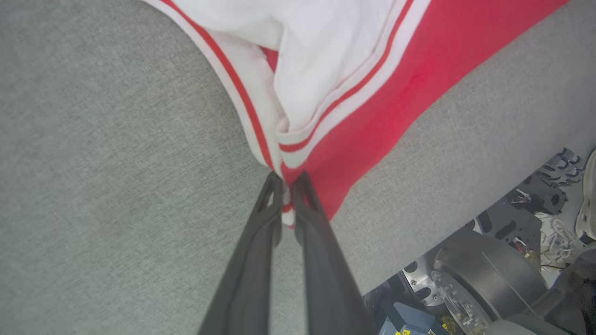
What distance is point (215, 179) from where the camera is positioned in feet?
0.471

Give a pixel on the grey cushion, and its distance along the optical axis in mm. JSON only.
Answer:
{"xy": [116, 163], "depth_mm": 133}

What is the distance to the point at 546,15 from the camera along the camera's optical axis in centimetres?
16.0

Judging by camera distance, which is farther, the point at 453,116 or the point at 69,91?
the point at 453,116

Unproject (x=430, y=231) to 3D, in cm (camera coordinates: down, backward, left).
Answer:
(6.2, -19.1, -11.1)

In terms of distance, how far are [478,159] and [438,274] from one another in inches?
12.46

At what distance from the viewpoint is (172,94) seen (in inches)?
5.19

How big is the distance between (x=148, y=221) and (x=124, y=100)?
0.246 ft

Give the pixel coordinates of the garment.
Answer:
[372,107]

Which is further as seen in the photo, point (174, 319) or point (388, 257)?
point (388, 257)

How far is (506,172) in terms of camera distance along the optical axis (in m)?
0.193

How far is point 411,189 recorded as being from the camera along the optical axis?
0.570ft

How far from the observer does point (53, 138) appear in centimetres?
12.7

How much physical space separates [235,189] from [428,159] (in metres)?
0.141

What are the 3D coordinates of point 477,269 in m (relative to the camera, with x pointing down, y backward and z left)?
(0.166, -0.326, -0.265)

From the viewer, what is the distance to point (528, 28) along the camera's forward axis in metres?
0.161

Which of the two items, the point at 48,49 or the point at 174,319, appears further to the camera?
the point at 174,319

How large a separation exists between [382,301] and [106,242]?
0.475 metres

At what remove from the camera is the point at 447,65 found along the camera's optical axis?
152 millimetres
